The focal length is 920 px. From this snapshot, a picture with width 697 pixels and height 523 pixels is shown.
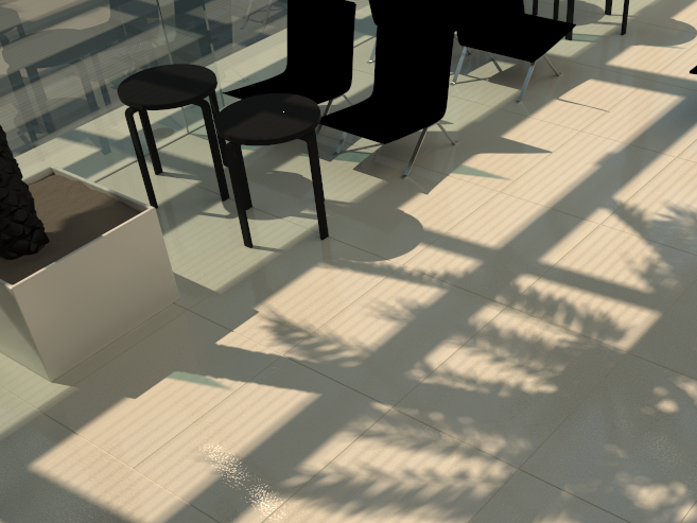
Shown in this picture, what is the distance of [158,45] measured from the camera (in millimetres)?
7636

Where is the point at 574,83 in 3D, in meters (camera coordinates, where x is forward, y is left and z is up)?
(8.28, -1.94, 1.50)

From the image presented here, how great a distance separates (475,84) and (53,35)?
3437mm

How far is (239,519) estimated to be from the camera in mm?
4406

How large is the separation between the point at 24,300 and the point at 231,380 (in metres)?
1.17

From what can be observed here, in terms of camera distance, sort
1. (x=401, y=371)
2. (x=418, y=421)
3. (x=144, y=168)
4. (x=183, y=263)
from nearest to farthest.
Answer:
(x=418, y=421) → (x=401, y=371) → (x=183, y=263) → (x=144, y=168)

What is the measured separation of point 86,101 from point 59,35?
18.9 inches

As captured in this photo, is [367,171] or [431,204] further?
[367,171]

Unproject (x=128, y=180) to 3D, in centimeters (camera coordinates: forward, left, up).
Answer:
(748, 166, 58)

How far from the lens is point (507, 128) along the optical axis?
302 inches

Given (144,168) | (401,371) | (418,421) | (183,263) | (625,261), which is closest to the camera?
(418,421)

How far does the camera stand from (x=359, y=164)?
7375 millimetres

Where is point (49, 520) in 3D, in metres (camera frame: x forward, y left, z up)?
(4.53, 1.48, -1.27)

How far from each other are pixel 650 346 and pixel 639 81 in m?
3.67

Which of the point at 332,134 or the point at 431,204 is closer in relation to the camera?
the point at 431,204

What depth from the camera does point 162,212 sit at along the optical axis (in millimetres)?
7020

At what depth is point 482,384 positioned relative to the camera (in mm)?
5079

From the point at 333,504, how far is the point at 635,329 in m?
2.15

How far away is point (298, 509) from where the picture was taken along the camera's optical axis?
4.42 m

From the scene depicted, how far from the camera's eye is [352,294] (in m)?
5.93

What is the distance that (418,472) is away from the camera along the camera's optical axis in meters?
4.55

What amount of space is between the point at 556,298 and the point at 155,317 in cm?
249

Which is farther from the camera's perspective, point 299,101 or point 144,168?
point 144,168
